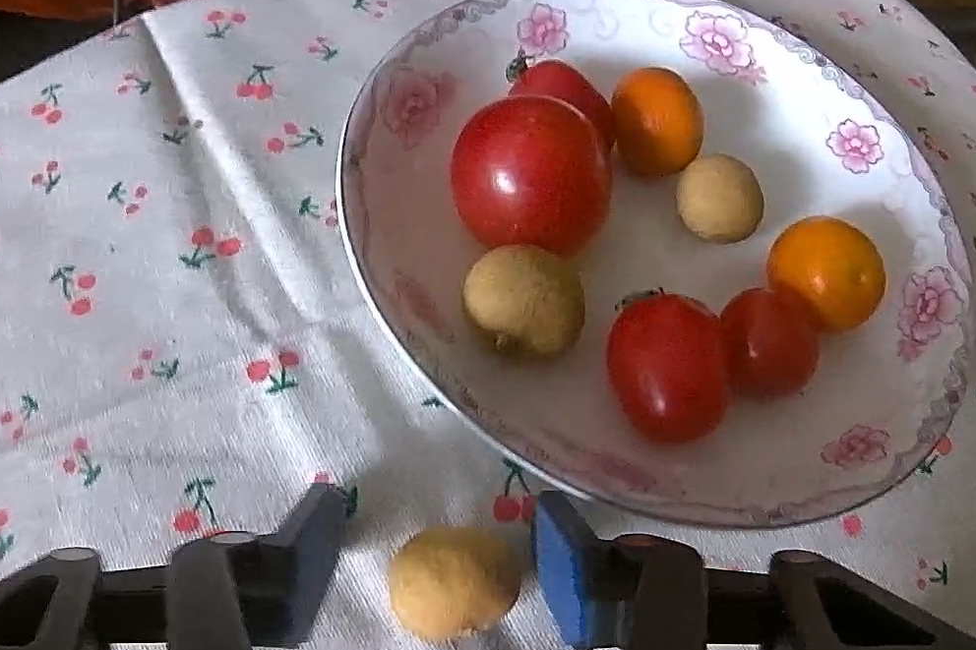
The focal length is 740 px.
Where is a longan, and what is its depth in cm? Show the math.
Position in the image: (454, 582)
Edge pixels: (456, 526), (460, 638)
Size in the image = sqrt((460 - 456)^2 + (638 - 526)^2) = 112 px
Actual size ≈ 2.3 cm
Distance from the camera = focal length * actual size / size in the image = 740 * 2.3 / 112 = 15.2 cm
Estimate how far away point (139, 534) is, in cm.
16.0
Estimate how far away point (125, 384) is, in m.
0.18
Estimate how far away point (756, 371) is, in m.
0.17
